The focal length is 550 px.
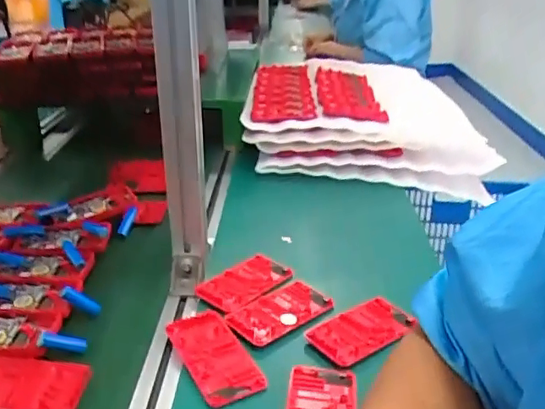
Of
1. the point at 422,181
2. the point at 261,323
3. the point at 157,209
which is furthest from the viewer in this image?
the point at 422,181

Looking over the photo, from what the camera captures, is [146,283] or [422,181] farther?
[422,181]

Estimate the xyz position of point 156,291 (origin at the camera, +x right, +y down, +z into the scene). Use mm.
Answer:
(-150, 112, 700)

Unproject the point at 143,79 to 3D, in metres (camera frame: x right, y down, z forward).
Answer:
(-0.241, -0.234, 1.004)

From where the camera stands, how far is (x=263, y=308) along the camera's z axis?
0.622m

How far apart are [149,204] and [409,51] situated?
3.984 feet

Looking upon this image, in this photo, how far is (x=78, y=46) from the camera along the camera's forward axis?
101.5 cm

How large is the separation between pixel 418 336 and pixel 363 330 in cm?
21.6

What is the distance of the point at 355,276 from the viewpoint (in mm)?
1211

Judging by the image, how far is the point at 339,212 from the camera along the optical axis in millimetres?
1048

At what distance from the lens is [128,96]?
0.988 metres

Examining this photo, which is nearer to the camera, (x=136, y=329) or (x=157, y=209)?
(x=136, y=329)

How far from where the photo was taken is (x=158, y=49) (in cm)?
54.1

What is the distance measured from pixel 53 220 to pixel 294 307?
0.374 metres

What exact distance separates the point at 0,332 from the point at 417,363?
0.425m

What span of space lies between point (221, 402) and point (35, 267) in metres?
0.314

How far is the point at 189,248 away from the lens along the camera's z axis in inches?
26.06

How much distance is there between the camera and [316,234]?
1.096 metres

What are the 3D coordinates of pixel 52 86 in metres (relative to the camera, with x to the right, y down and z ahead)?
(-0.412, -0.221, 1.001)

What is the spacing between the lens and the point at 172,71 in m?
0.578

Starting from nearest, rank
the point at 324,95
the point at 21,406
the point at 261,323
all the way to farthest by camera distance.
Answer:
the point at 21,406, the point at 261,323, the point at 324,95

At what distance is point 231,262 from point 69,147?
40.5 cm

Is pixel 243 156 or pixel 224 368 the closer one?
pixel 224 368
